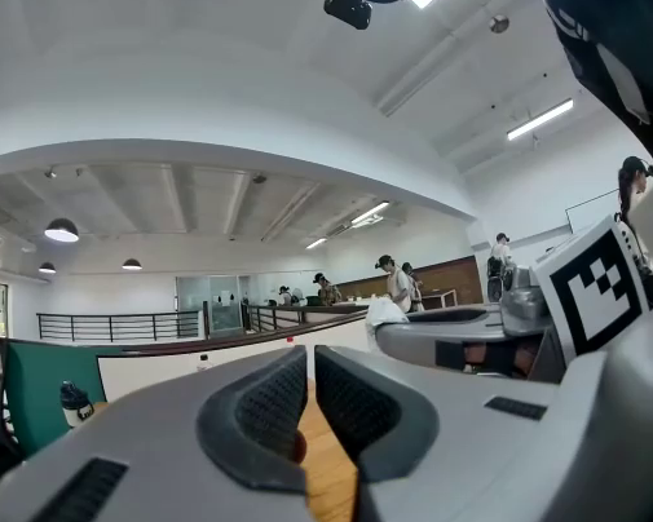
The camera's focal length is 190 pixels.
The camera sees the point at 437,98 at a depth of 211.2 centimetres.
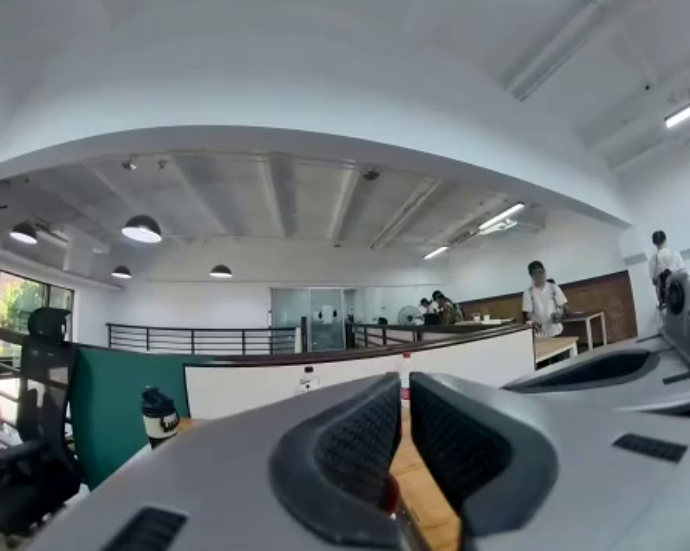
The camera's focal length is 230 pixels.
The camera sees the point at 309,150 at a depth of 130.7 centimetres.
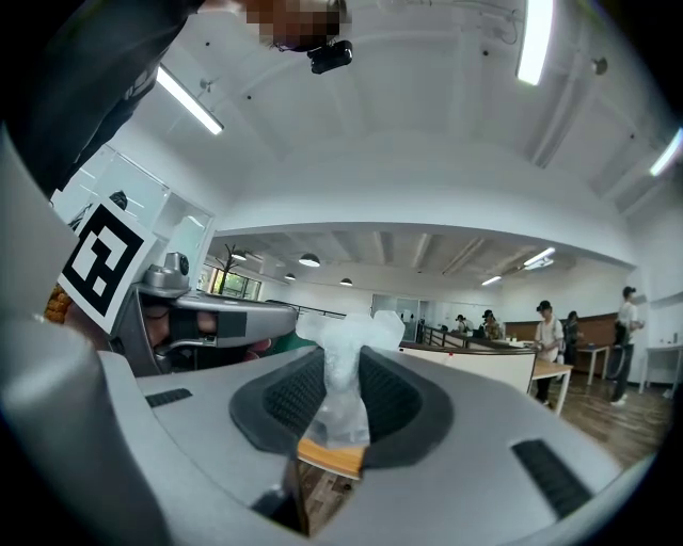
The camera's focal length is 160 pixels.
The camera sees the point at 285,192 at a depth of 225.7 centimetres.
